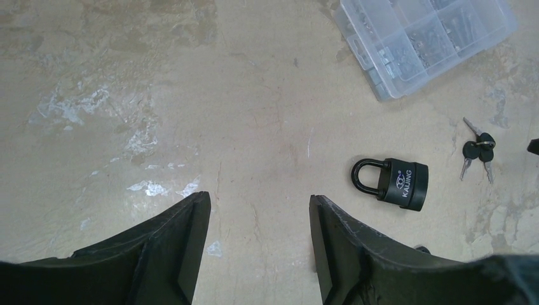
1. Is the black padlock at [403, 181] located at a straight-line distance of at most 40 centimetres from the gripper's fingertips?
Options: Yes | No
Yes
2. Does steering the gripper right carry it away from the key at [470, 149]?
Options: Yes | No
No
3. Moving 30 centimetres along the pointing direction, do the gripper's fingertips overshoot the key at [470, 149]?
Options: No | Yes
Yes
